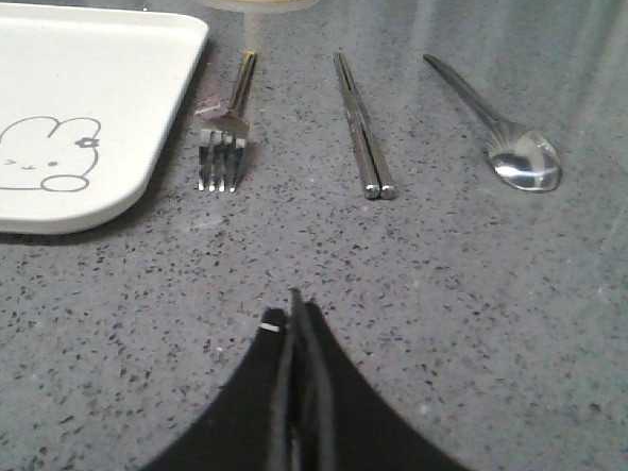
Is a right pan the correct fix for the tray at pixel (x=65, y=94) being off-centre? no
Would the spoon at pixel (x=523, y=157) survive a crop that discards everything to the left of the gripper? yes
